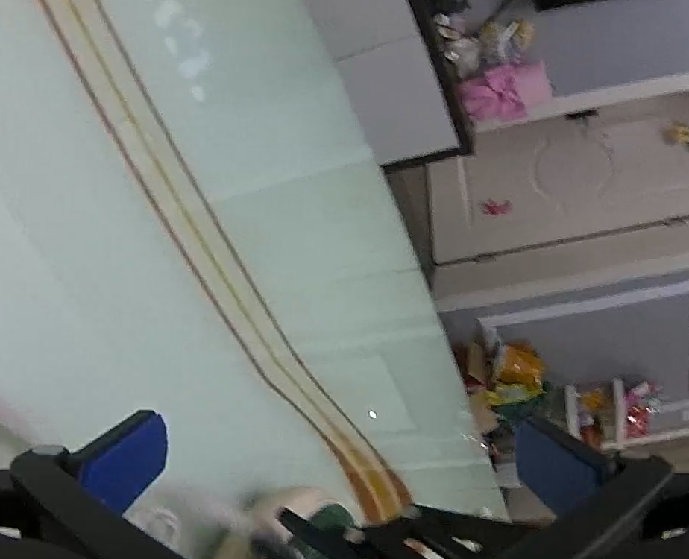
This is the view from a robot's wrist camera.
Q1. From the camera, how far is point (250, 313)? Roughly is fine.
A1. The camera sees point (250, 313) at a depth of 36 cm.

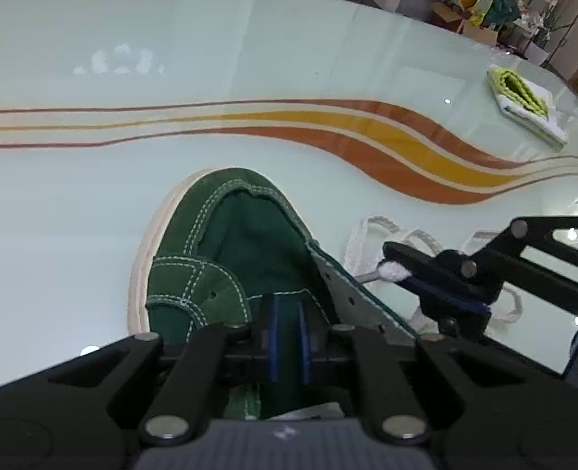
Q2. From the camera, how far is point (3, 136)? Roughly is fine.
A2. The camera sees point (3, 136) at a depth of 24 cm.

